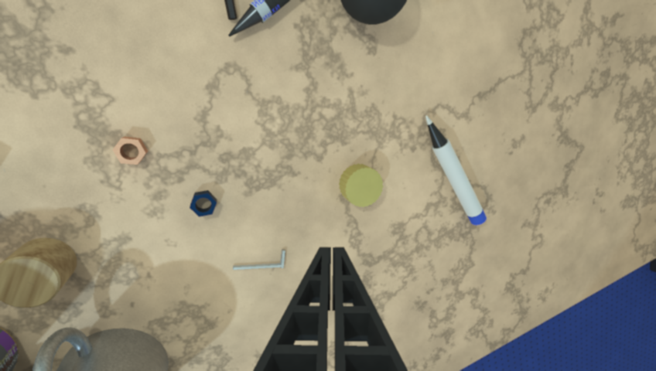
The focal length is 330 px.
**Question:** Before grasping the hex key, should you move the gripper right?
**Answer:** Nope

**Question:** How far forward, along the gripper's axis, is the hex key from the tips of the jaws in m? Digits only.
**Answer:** 0.127

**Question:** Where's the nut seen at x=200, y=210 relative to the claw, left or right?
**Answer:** left

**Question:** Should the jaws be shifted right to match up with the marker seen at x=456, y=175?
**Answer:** Yep

